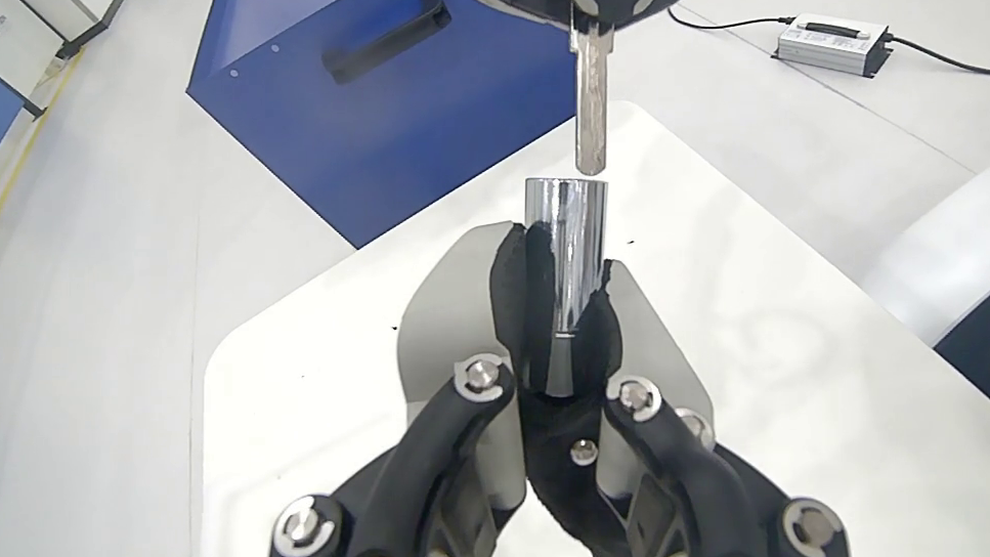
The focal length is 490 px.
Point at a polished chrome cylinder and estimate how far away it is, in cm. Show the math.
Location: (563, 210)
Opposite edges: (566, 179), (566, 395)
Size in pixels = 395 - 179 = 216 px
Physical size ≈ 4.8 cm
Depth = focal length · physical size / size in pixels = 490 · 4.8 / 216 = 10.9 cm
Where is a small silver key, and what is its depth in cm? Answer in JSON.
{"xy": [590, 41], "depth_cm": 10.6}
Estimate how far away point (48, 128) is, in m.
3.540
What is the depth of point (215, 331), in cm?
153.1
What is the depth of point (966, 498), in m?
0.281
